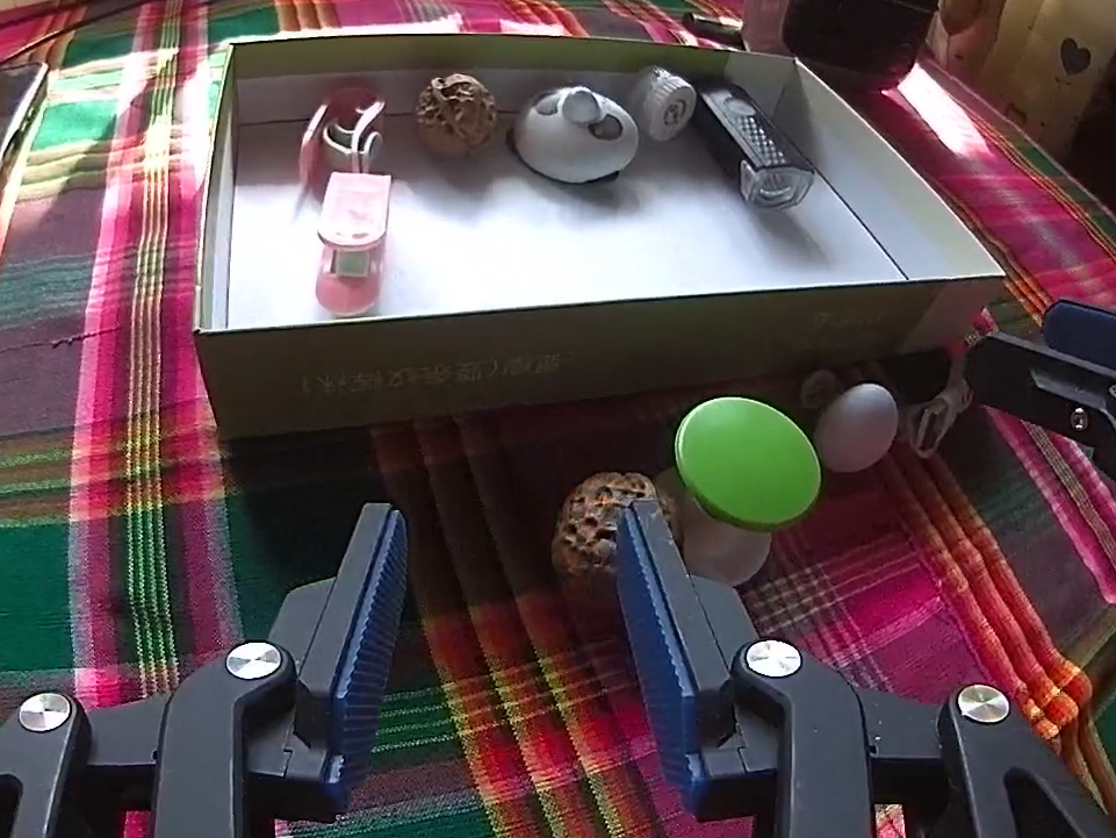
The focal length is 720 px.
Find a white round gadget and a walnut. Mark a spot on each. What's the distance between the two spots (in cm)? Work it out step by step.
White round gadget: pixel (577, 131), depth ≈ 23.9 cm
Walnut: pixel (455, 112), depth ≈ 22.9 cm
Difference in the image plane ≈ 4.1 cm
Depth difference = 23.9 - 22.9 = 1.0 cm
Total distance = sqrt(difference in the image plane^2 + depth difference^2) = sqrt(4.1^2 + 1.0^2) = 4.2 cm
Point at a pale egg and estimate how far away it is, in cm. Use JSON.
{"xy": [856, 425], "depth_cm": 16.5}
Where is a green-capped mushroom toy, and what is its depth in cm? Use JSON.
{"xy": [746, 460], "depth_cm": 14.0}
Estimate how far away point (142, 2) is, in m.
0.331
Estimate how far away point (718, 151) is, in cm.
26.6
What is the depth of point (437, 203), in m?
0.228
